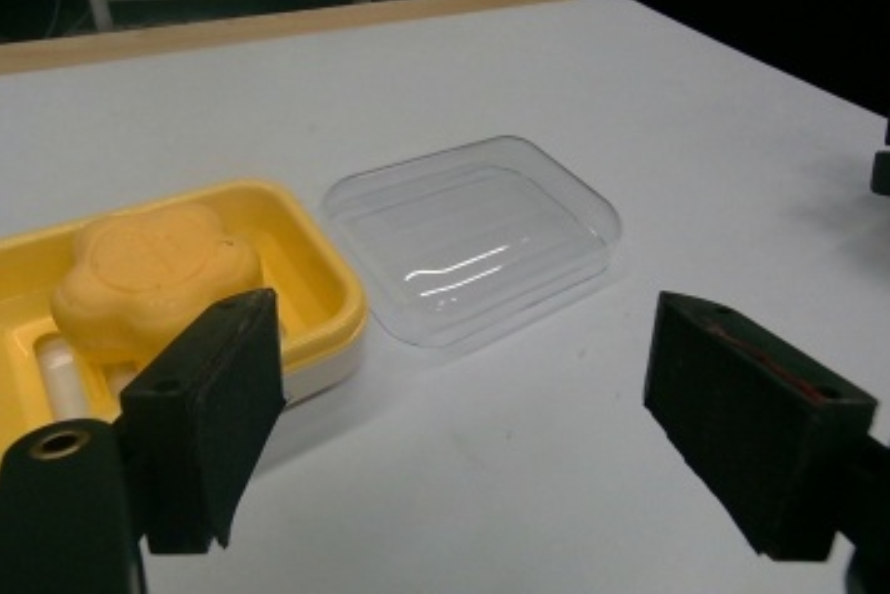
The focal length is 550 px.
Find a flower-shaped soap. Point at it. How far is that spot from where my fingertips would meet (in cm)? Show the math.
Where the fingertips would meet: pixel (457, 329), depth: about 11.4 cm
Flower-shaped soap: pixel (161, 261), depth: about 17.4 cm
Ahead = object depth - fingertip depth = 17.4 - 11.4 = 6.0 cm
Right of the fingertips: about -9.0 cm
Down from the fingertips: about -1.8 cm
Total distance = sqrt(ahead^2 + right^2 + down^2) = sqrt(6.0^2 + (-9.0)^2 + (-1.8)^2) = 11.0 cm
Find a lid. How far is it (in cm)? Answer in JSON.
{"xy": [472, 229], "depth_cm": 27.5}
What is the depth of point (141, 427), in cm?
6.3
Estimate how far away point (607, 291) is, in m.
0.255
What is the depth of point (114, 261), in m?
0.171
